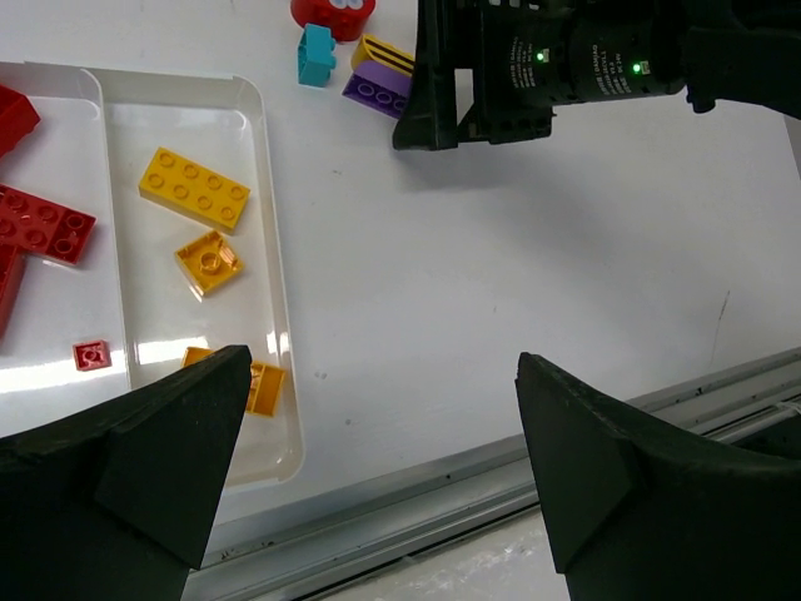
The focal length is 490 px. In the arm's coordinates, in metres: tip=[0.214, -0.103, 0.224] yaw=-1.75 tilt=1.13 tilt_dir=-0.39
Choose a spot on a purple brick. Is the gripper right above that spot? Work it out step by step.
Purple brick: at (377, 87)
Where the gripper would land: (274, 382)
Gap right in the picture ≈ 0.069 m
Gap up in the picture ≈ 0.239 m
Picture right, in the arm's axes = (cos(yaw), sin(yaw)) = (cos(-1.75), sin(-1.75)) = (-0.178, -0.984)
Picture up, in the arm's axes = (-sin(yaw), cos(yaw)) = (0.984, -0.178)
Move = gap right × picture right + gap up × picture up = 0.069 × (-0.178, -0.984) + 0.239 × (0.984, -0.178) = (0.223, -0.110) m
Target = tip + move = (0.214, -0.103) + (0.223, -0.110) = (0.437, -0.213) m
Length of the move = √(0.223² + (-0.110)²) = 0.249 m
Lined up (within 0.02 m)? 0.249 ≥ 0.02, so no
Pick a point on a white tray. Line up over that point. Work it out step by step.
White tray: at (107, 119)
Where the gripper would land: (274, 382)
Gap right in the picture ≈ -0.117 m
Gap up in the picture ≈ 0.172 m
Picture right, in the arm's axes = (cos(yaw), sin(yaw)) = (cos(-1.75), sin(-1.75)) = (-0.178, -0.984)
Picture up, in the arm's axes = (-sin(yaw), cos(yaw)) = (0.984, -0.178)
Move = gap right × picture right + gap up × picture up = -0.117 × (-0.178, -0.984) + 0.172 × (0.984, -0.178) = (0.190, 0.085) m
Target = tip + move = (0.214, -0.103) + (0.190, 0.085) = (0.404, -0.018) m
Length of the move = √(0.190² + 0.085²) = 0.208 m
Lined up already (within 0.02 m)? 0.208 ≥ 0.02, so no
